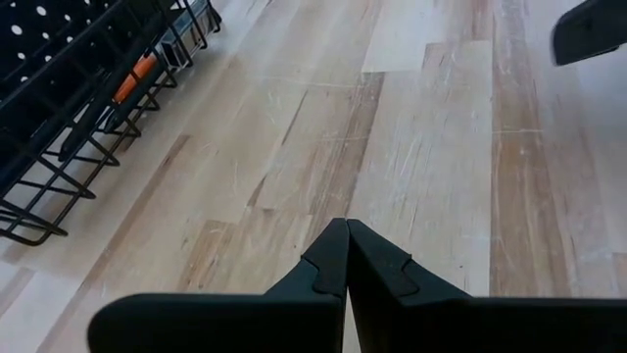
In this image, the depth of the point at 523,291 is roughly 13.0 cm.
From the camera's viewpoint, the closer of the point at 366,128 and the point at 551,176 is the point at 551,176.
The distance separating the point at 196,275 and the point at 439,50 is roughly 21.8 cm.
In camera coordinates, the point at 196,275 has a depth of 17.4 cm.
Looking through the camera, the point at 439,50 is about 22.7 cm away.
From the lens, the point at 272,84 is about 25.6 cm away.
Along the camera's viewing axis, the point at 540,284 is 12.9 cm out.
